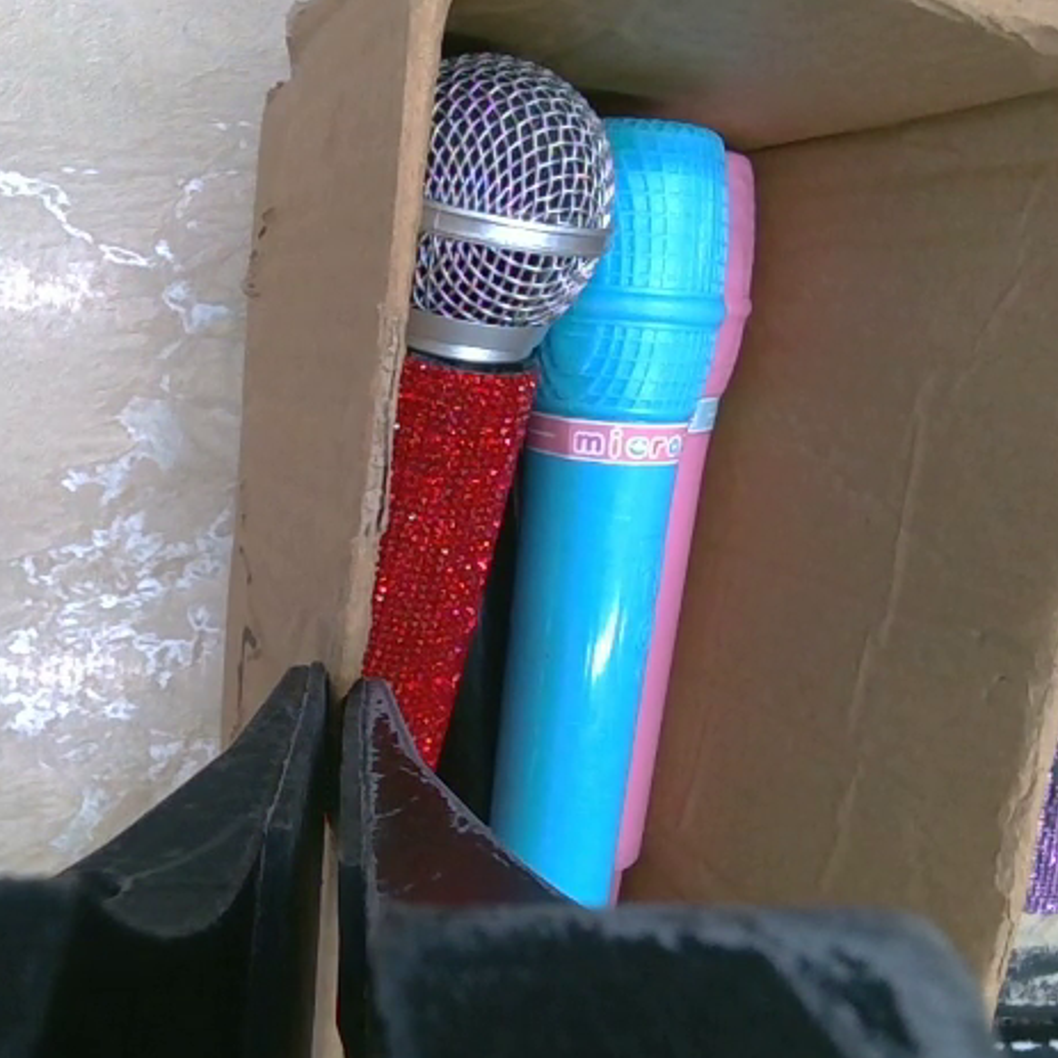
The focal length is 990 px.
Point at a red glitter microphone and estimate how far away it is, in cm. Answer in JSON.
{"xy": [515, 222], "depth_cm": 17.4}
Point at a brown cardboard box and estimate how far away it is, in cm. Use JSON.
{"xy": [938, 103], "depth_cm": 19.5}
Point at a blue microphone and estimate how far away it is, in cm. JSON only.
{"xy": [629, 348], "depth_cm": 20.6}
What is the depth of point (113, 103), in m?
0.251
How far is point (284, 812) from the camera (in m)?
0.089
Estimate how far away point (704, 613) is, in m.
0.263
